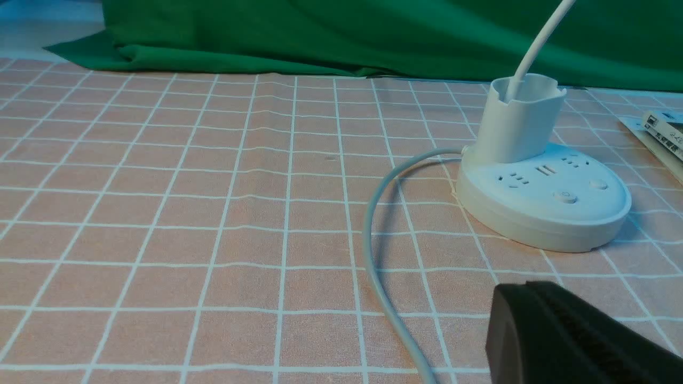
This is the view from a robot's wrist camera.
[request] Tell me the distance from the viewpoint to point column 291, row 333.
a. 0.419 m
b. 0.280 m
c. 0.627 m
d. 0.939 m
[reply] b.
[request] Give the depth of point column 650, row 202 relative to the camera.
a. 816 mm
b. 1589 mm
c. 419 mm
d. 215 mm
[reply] c.
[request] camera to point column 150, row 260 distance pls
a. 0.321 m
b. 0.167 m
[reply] a.
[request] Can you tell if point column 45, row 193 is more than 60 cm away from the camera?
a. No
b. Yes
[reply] a.
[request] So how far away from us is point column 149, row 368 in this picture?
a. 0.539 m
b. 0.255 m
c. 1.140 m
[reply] b.
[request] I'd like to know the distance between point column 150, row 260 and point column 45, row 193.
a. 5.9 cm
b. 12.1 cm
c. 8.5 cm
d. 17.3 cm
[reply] b.
